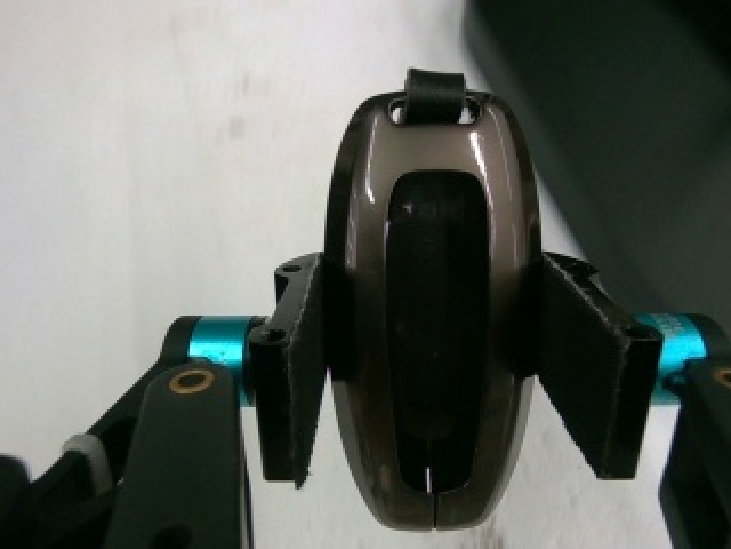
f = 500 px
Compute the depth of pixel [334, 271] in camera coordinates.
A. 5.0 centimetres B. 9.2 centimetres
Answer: B
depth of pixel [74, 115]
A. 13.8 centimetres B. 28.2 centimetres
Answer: B
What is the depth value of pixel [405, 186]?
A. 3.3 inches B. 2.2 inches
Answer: A
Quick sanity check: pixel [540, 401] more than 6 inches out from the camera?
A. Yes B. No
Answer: A
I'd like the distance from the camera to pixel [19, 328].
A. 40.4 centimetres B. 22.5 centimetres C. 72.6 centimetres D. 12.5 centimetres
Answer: B
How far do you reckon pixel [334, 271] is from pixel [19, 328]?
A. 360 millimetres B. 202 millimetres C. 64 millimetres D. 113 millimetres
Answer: B
